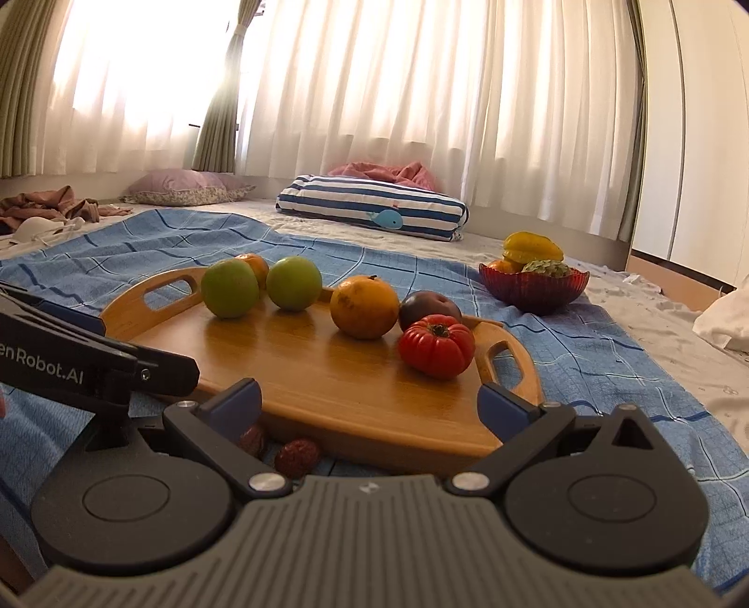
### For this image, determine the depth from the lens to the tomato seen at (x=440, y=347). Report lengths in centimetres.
Its depth is about 26.6 centimetres.

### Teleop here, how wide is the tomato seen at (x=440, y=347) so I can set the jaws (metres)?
It measures about 0.059 metres.

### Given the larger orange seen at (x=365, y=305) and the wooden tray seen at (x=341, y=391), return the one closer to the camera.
I'd say the wooden tray.

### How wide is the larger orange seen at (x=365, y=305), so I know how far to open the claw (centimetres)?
That'd be about 6.4 centimetres.

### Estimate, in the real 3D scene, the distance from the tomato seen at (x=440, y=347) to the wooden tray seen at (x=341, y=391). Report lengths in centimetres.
~8.3 centimetres

